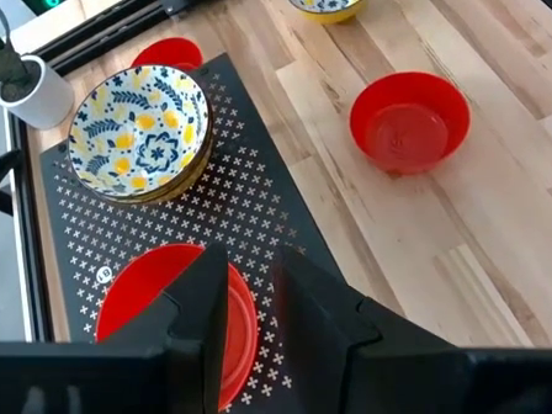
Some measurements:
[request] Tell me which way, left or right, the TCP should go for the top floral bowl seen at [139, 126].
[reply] Left, judging by the image.
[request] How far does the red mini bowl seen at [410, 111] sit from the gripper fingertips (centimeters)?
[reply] About 44.5 centimeters.
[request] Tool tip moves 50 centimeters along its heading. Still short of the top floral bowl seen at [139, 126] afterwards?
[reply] No.
